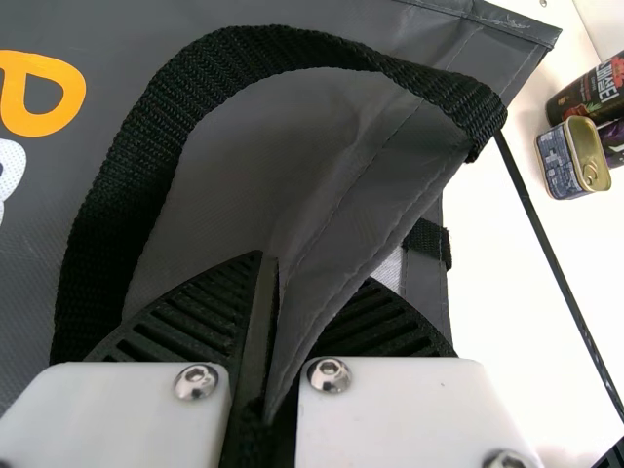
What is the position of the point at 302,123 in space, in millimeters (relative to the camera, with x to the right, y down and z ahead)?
(-5, -55, 201)

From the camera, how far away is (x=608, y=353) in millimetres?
472

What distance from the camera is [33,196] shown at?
196 millimetres

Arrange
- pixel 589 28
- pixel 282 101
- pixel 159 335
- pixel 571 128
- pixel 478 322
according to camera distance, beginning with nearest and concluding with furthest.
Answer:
pixel 159 335 < pixel 282 101 < pixel 478 322 < pixel 571 128 < pixel 589 28

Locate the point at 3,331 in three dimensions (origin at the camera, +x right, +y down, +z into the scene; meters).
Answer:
(-0.140, 0.047, 0.170)

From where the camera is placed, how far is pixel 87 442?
6.3 centimetres

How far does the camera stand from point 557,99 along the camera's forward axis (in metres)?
0.52

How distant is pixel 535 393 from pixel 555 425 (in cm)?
4.2

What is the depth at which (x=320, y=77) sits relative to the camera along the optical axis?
20.1 centimetres

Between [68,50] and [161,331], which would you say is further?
[68,50]

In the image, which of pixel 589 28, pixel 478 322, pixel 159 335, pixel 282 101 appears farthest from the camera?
pixel 589 28

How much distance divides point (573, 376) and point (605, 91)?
1.124ft

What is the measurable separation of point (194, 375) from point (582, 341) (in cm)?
53.2

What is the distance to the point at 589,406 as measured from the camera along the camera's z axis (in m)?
0.44

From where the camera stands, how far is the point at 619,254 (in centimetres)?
52.4

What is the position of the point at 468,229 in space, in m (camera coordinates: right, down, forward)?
(0.175, 0.002, 0.424)

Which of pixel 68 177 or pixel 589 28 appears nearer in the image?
pixel 68 177

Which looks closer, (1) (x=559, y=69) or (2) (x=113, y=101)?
(2) (x=113, y=101)

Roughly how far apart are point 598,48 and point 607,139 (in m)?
0.23

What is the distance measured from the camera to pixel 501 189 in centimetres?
45.9

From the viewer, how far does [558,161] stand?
483 mm

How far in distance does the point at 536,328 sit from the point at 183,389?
46.6cm
